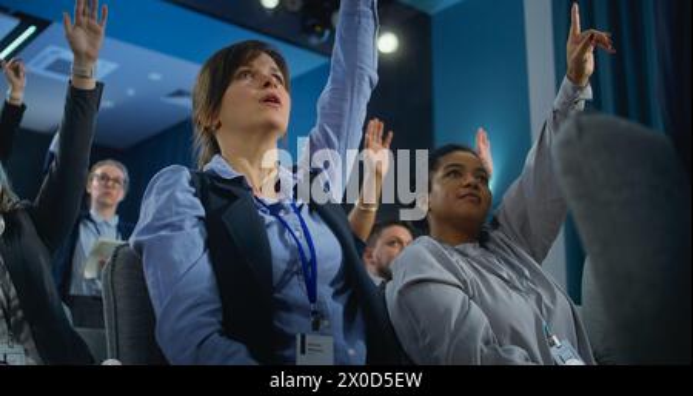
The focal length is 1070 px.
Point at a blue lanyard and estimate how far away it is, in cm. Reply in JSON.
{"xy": [304, 259], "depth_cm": 244.9}
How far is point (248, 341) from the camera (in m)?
2.347
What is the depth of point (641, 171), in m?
1.749
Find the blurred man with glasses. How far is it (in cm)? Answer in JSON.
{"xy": [90, 241], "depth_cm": 433.5}
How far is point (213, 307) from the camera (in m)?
2.349
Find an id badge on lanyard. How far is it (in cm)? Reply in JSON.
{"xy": [308, 341], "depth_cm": 237.2}
